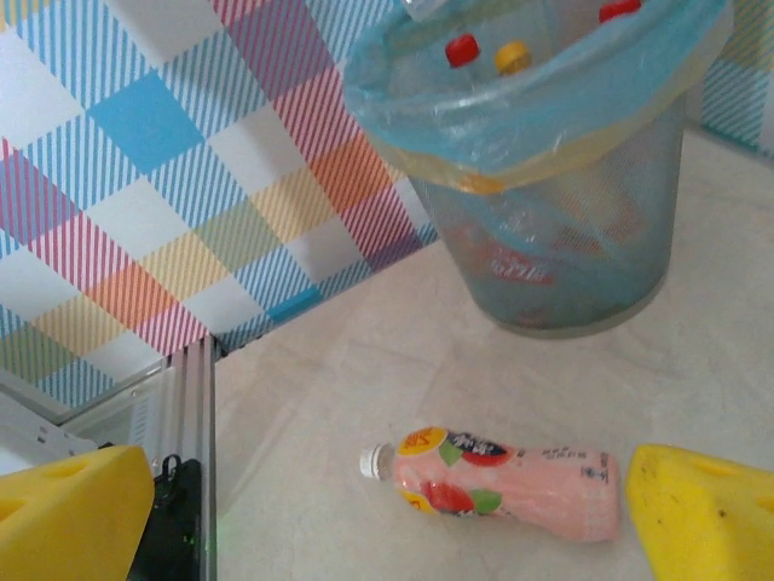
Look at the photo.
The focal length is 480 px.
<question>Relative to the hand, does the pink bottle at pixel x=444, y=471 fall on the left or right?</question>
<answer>Right.</answer>
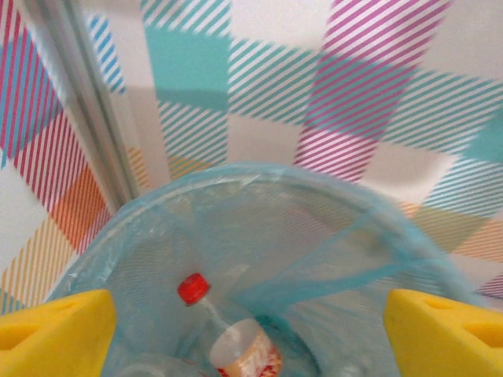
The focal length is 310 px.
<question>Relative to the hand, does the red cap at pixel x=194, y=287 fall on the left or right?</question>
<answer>Left.</answer>
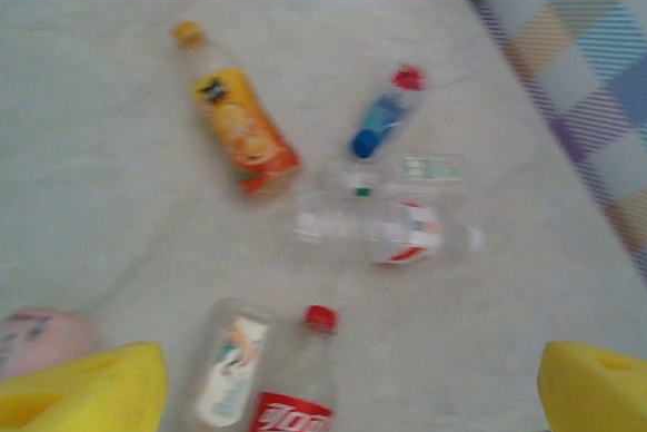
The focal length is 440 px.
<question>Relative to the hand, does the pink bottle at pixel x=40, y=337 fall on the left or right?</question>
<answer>Left.</answer>
